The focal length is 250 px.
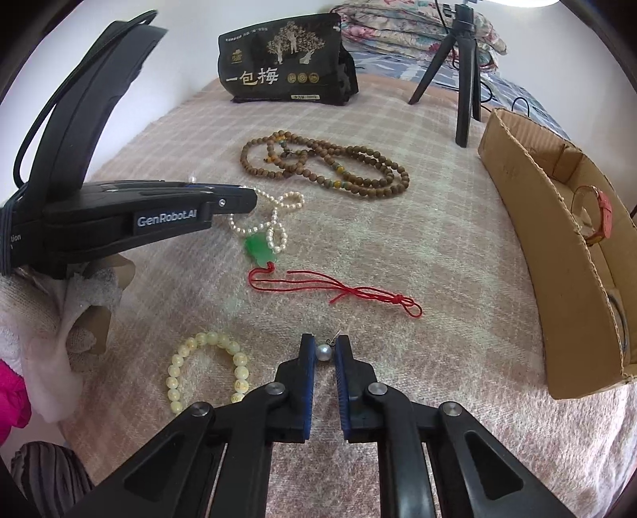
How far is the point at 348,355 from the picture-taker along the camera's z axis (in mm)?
102

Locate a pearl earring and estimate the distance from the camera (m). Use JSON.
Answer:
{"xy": [323, 353], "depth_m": 0.120}

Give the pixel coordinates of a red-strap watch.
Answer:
(605, 215)

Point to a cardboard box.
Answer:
(557, 247)

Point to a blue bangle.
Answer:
[623, 322]

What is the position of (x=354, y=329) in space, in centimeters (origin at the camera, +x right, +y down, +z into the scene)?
(1.9, 2.8, 12.8)

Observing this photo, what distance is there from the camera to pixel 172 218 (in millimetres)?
88

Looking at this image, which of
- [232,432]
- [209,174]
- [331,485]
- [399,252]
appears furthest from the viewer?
[209,174]

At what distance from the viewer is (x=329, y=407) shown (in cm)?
10.9

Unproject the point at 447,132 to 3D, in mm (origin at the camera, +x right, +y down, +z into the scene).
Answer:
(159, -179, 236)

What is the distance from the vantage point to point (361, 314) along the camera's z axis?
0.132 metres

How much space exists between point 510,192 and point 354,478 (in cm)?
22.5

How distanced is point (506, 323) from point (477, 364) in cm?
3.6

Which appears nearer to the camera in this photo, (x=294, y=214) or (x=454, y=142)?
(x=294, y=214)

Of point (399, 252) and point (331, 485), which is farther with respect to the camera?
point (399, 252)

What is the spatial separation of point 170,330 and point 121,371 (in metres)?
0.058

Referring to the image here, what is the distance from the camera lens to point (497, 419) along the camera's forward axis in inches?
3.56

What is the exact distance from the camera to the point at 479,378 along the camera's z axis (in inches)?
4.13

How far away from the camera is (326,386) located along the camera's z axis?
0.114 m

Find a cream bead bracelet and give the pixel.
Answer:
(207,371)

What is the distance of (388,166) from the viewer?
0.190 metres

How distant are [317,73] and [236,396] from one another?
372 millimetres
